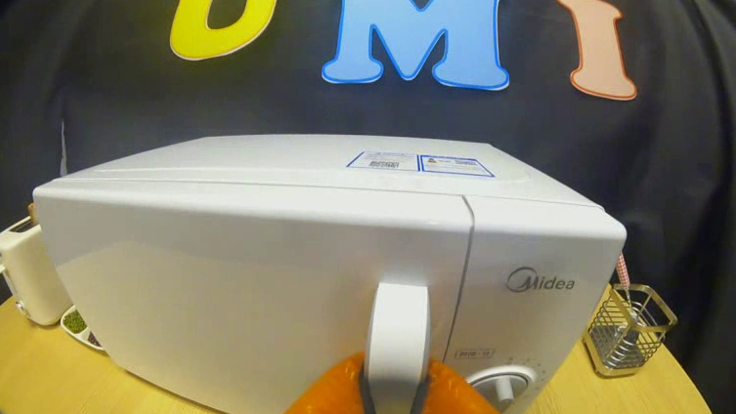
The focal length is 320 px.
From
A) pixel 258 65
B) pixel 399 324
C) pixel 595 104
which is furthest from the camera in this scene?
pixel 258 65

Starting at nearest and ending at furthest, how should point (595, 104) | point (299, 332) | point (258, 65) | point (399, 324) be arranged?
point (399, 324) → point (299, 332) → point (595, 104) → point (258, 65)

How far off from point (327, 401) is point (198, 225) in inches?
3.66

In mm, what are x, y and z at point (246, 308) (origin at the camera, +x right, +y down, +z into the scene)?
(-57, 52, 133)

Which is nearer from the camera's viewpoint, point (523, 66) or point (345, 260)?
point (345, 260)

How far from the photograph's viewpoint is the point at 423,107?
539mm

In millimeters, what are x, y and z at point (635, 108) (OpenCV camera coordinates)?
(521, -242, 440)

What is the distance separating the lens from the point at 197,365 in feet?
0.539

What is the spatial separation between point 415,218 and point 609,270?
0.293ft

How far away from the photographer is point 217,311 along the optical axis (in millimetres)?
138

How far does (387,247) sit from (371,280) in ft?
0.057

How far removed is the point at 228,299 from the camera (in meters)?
0.133

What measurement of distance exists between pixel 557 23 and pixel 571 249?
61.1 centimetres

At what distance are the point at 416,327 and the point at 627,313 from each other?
0.303 metres

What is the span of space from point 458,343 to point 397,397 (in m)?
0.042

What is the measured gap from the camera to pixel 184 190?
0.127m

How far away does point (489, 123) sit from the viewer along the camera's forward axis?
1.725ft

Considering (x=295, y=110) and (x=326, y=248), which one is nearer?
(x=326, y=248)

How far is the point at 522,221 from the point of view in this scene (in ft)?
0.347

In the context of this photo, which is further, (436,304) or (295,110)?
(295,110)

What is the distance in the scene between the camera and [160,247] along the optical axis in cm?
12.9

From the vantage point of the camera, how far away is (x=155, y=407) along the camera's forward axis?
0.650 feet

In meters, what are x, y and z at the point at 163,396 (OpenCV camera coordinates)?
(-0.213, 0.209, 0.214)
